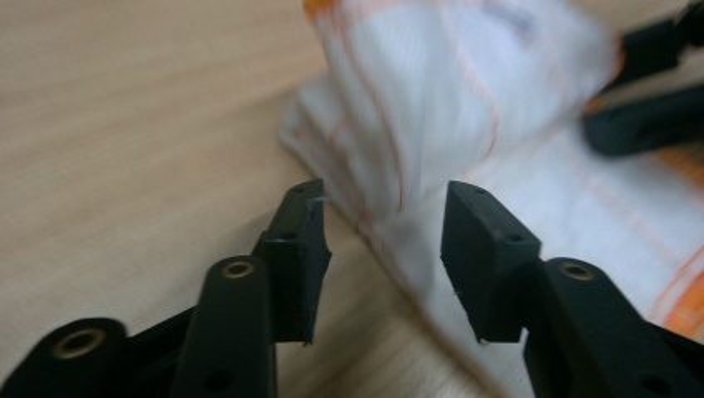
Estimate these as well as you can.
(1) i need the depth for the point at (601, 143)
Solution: 5.7 in
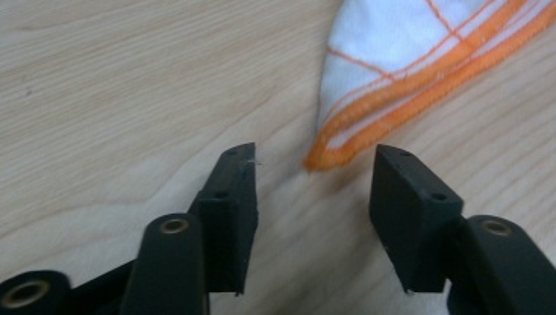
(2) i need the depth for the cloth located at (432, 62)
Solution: 5.1 in
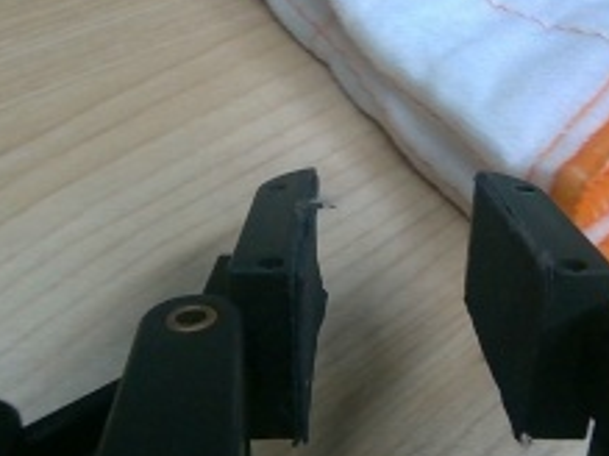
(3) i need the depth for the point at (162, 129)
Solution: 5.6 in
